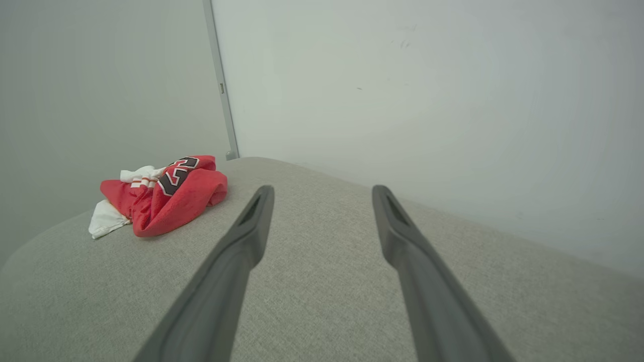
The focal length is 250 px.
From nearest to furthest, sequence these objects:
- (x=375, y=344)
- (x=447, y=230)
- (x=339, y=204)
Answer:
(x=375, y=344) → (x=447, y=230) → (x=339, y=204)

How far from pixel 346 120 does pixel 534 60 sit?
1.284ft

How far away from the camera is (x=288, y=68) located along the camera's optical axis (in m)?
0.726

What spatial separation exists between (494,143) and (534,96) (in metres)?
0.096

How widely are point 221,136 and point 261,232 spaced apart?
1009 mm

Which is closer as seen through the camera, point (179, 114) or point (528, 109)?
point (528, 109)

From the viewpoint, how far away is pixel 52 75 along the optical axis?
588 mm

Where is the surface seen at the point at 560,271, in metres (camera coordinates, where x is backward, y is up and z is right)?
(-0.266, -0.106, 0.272)

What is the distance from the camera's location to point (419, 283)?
0.066 m

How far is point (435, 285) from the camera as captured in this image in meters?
0.063

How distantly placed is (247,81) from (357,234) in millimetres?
750

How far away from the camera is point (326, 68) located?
645mm

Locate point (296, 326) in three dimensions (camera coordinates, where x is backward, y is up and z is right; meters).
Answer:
(-0.216, -0.131, -0.022)

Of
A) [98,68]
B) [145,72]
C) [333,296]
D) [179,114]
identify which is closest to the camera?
[333,296]

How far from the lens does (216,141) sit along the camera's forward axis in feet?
3.256

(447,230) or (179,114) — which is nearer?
(447,230)

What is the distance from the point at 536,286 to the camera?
0.243 meters

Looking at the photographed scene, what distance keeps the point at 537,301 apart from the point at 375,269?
0.512ft

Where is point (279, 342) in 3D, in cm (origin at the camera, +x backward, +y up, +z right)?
(-20.4, -13.8, -3.5)

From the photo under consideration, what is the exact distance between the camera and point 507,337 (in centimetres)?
19.7

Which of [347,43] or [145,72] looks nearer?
[347,43]

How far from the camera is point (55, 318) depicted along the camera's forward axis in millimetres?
239

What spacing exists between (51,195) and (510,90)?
112.5cm
